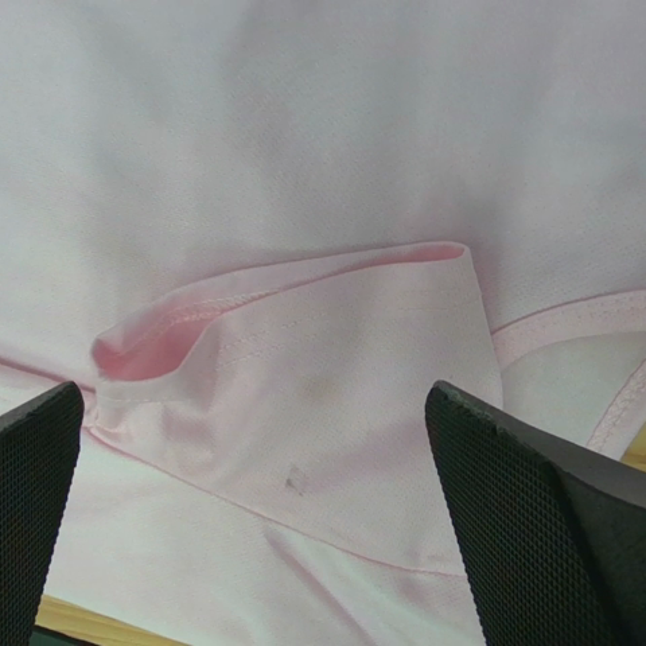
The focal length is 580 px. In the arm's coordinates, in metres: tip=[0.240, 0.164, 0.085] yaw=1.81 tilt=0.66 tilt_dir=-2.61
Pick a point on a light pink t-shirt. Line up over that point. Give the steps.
Light pink t-shirt: pixel (248, 211)
Going straight down, the gripper lands at: (302, 316)
Error right in the image ≈ -0.020 m
Error up in the image ≈ 0.040 m
Image right, in the arm's axes = (cos(yaw), sin(yaw)) = (cos(1.81), sin(1.81)) = (-0.237, 0.972)
Image up, in the arm's axes = (-sin(yaw), cos(yaw)) = (-0.972, -0.237)
Move = error right × image right + error up × image up = -0.020 × (-0.237, 0.972) + 0.040 × (-0.972, -0.237) = (-0.034, -0.029) m
Goal = tip + move = (0.240, 0.164) + (-0.034, -0.029) = (0.206, 0.135) m
Length of the move = √((-0.034)² + (-0.029)²) = 0.045 m
Lined up to begin with (within 0.02 m)? 0.045 ≥ 0.02, so no
